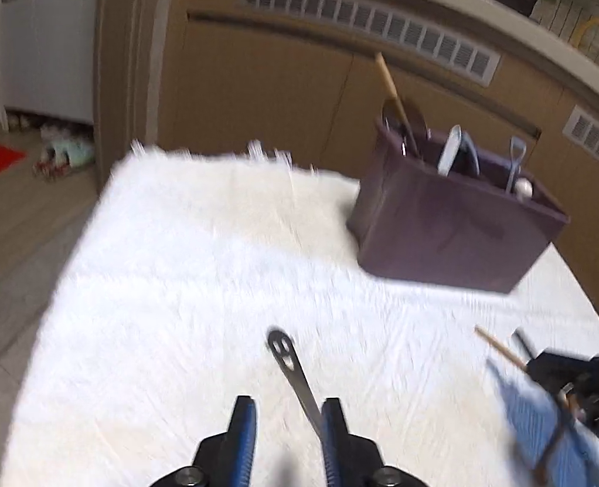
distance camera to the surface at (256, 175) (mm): 367
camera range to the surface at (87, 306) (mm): 201
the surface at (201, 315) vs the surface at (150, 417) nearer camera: surface at (150, 417)
